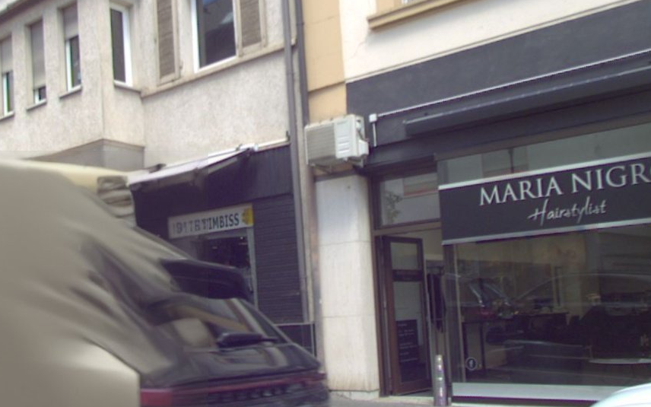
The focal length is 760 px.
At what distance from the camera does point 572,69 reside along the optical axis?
872 centimetres

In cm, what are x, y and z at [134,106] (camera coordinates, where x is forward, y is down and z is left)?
(1232, -155, 315)

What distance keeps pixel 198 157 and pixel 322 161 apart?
7.80ft

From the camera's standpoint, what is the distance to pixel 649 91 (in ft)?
27.4

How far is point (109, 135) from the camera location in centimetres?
1175

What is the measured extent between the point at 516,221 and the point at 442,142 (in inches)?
52.1

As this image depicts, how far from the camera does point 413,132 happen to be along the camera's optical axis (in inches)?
375

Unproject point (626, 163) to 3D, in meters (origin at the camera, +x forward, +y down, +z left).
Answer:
(8.41, -0.38, -3.08)

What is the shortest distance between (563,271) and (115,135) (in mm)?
10560

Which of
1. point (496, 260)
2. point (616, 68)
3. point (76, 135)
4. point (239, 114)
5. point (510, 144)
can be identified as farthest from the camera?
point (496, 260)

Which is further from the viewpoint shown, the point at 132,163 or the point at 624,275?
the point at 624,275

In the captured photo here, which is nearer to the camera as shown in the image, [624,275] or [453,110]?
[453,110]

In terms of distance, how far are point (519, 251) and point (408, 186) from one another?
5.56m

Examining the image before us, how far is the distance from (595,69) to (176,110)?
6.19 metres

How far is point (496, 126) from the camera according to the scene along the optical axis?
9.19m

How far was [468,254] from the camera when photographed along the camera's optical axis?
13.3 metres

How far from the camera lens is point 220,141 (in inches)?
449

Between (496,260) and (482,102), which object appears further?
(496,260)

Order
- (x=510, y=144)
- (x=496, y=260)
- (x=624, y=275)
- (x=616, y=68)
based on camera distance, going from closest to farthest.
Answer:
(x=616, y=68) → (x=510, y=144) → (x=496, y=260) → (x=624, y=275)

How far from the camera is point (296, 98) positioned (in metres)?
10.7

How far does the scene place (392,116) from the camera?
9.88m

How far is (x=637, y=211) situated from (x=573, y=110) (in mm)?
1255

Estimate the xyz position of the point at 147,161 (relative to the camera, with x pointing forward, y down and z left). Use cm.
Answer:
(1226, -67, 291)
